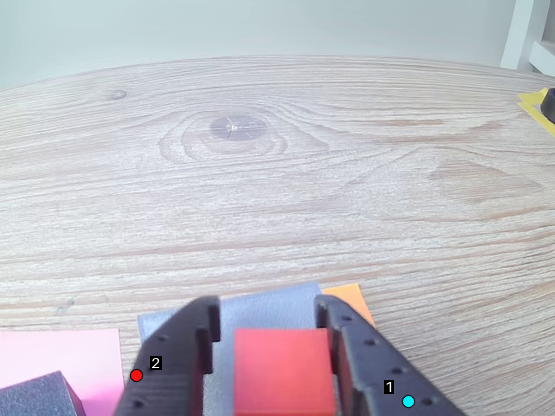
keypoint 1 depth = 7.5 cm
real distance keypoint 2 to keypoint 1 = 7.2 cm
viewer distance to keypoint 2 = 8.3 cm
